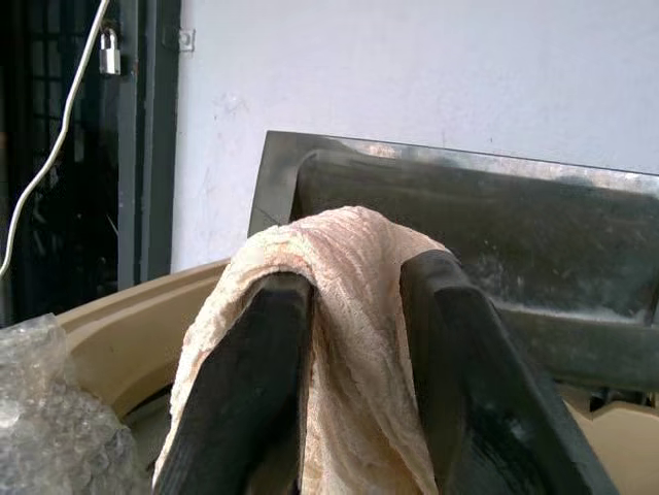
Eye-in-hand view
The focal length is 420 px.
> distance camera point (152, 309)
The range from the camera to point (152, 309) is 343 millimeters.
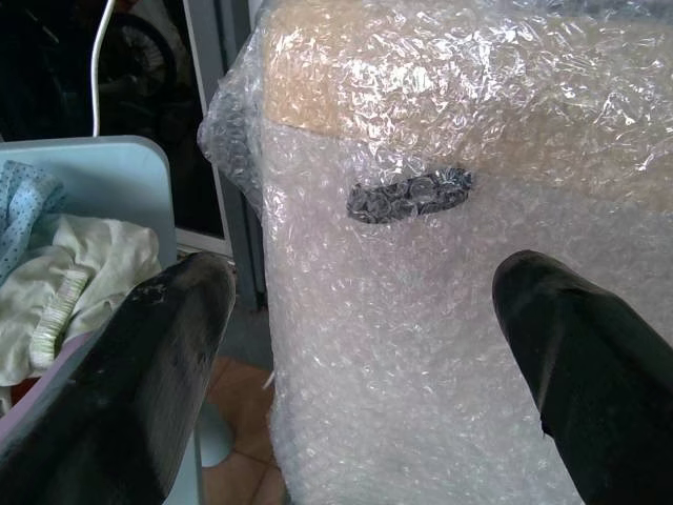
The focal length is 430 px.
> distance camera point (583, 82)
The range from the camera to point (583, 82) is 127 millimeters.
